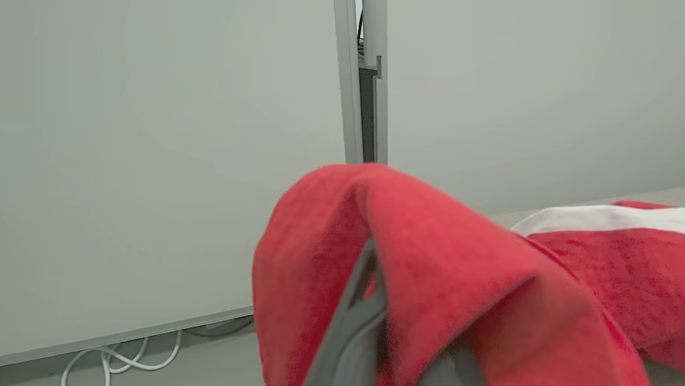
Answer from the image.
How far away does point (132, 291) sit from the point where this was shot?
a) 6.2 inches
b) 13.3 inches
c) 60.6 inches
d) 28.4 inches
d)
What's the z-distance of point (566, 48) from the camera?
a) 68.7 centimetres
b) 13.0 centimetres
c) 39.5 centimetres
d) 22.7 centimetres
a)
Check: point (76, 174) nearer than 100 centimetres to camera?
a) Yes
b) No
a)
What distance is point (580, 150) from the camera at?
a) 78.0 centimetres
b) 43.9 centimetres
a)
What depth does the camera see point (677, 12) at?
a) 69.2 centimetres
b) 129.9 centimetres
a)
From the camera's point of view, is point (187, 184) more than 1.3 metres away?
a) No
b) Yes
a)
